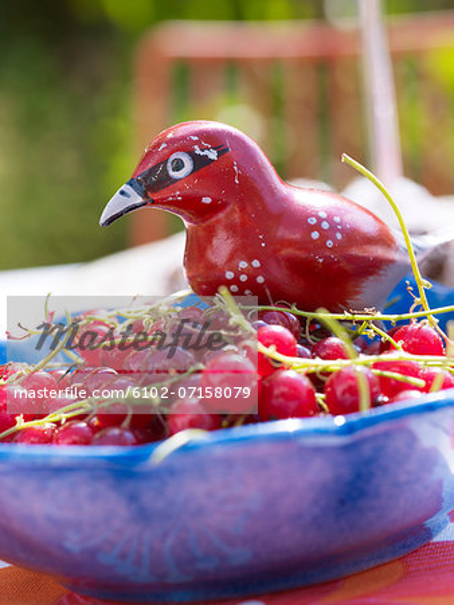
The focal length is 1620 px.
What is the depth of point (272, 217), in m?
0.361
